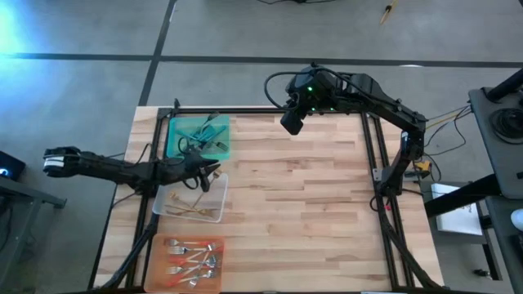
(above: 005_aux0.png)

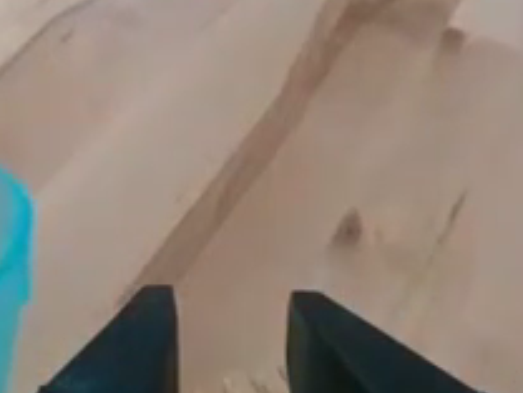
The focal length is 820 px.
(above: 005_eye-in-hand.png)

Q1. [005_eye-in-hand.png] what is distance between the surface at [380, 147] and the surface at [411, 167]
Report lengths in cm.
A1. 1.4 cm

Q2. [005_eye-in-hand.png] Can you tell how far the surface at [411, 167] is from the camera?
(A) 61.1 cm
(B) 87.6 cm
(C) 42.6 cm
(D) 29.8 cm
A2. D

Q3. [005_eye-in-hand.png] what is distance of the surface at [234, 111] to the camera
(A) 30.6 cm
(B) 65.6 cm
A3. A

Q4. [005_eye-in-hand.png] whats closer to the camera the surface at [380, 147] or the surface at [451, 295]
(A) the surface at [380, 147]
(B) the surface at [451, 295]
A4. B

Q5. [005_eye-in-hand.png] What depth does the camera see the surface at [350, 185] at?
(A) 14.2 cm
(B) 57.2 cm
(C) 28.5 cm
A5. C

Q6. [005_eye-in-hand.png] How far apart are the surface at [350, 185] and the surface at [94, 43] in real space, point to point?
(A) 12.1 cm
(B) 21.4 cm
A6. A

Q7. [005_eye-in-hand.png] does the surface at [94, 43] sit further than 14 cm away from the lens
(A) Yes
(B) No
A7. A

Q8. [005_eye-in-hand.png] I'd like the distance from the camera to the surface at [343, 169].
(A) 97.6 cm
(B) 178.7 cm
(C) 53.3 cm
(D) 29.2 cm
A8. D

